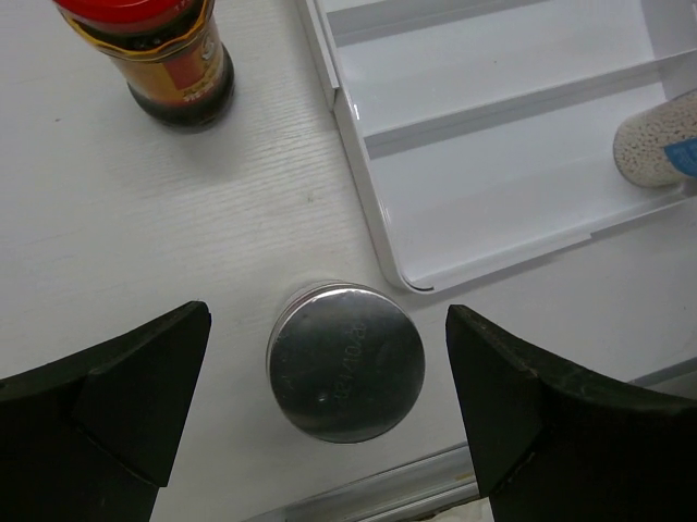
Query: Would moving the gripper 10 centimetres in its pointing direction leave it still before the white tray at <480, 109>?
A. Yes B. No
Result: A
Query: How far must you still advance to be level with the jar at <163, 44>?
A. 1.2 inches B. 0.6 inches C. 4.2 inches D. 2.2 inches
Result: C
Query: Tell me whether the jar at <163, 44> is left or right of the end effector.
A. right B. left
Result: B
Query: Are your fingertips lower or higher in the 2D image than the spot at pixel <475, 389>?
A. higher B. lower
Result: A
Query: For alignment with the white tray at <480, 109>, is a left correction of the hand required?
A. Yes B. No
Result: B
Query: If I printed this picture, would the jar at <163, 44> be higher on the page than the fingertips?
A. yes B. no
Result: A
